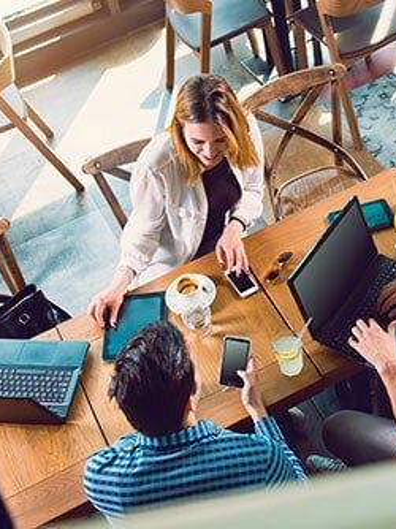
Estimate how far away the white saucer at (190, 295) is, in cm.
244.9
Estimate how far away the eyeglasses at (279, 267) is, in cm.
251.6
